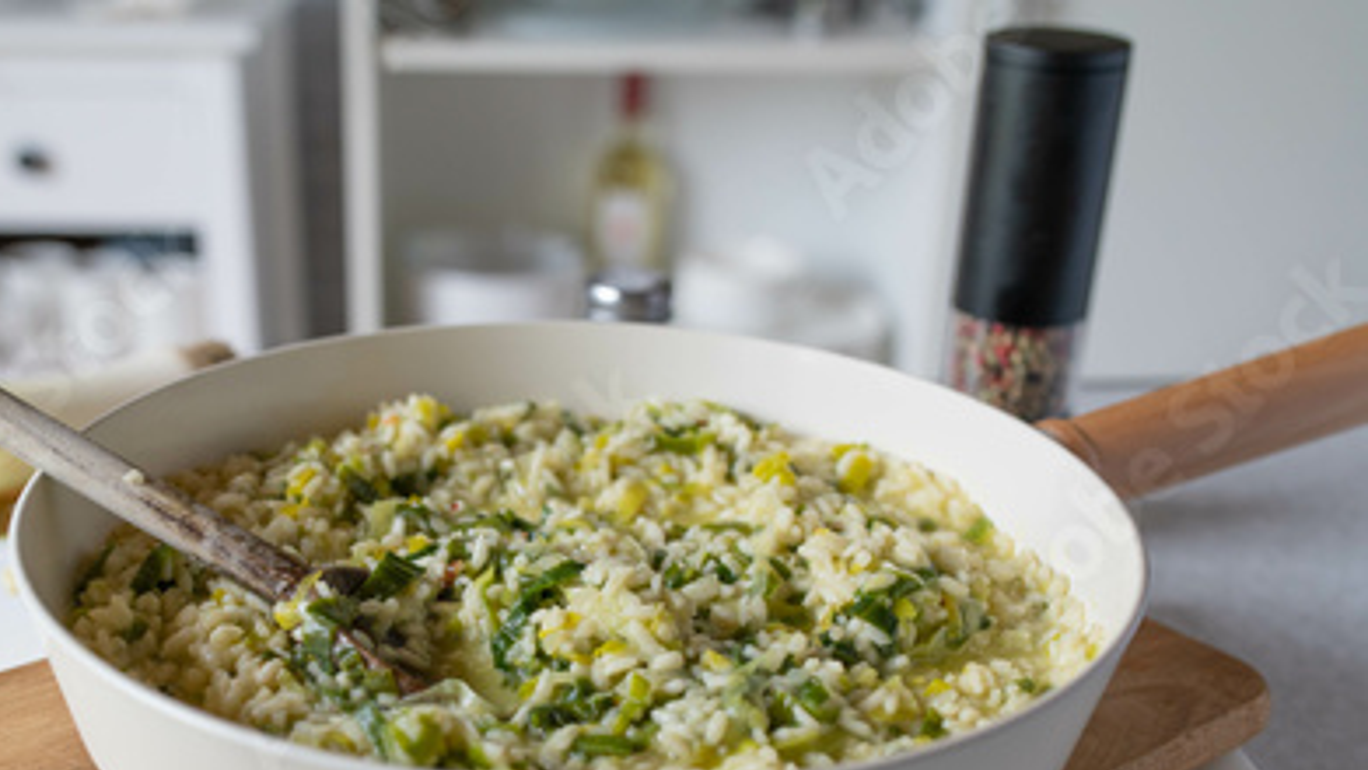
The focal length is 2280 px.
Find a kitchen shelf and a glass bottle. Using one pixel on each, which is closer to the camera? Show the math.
Kitchen shelf: pixel (652, 50), depth ≈ 258.2 cm
Glass bottle: pixel (631, 190), depth ≈ 294.1 cm
Comparison: 258.2 < 294.1
Closer: kitchen shelf
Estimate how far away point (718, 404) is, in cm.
162.9
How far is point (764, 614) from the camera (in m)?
1.410
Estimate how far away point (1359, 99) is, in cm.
253.0
